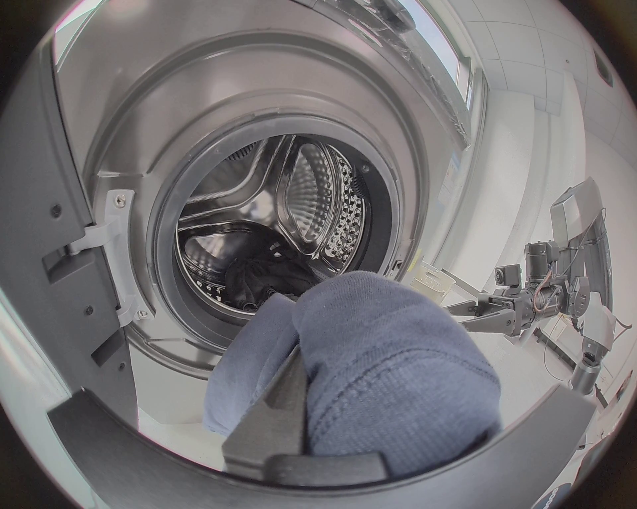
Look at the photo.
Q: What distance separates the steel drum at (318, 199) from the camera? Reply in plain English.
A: I'd say 512 mm.
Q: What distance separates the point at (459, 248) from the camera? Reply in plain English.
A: I'd say 1813 mm.
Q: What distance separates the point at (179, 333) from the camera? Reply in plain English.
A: I'd say 151 mm.
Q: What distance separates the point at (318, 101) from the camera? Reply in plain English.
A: I'd say 120 mm.
